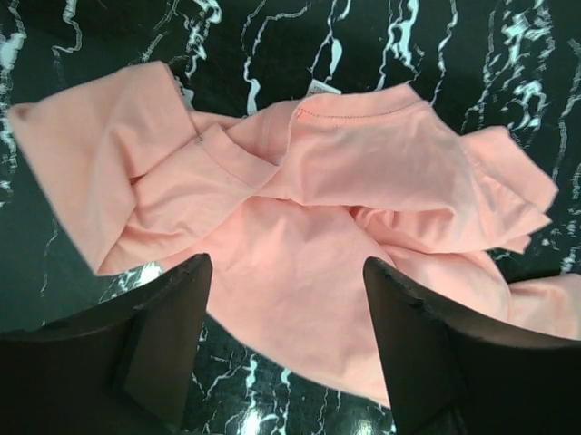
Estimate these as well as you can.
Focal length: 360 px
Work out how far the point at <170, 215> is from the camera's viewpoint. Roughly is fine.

~27 cm.

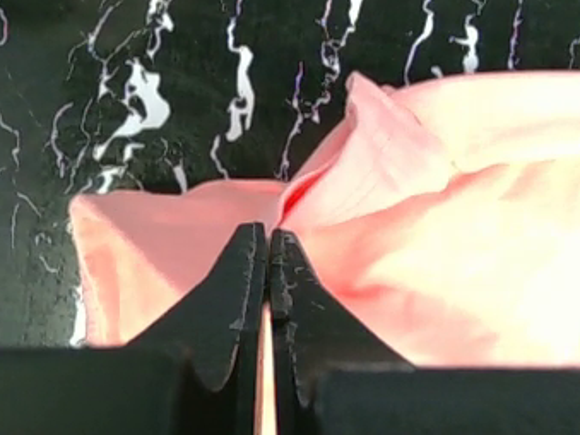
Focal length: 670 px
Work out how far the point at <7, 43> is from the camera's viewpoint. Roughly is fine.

~35 cm.

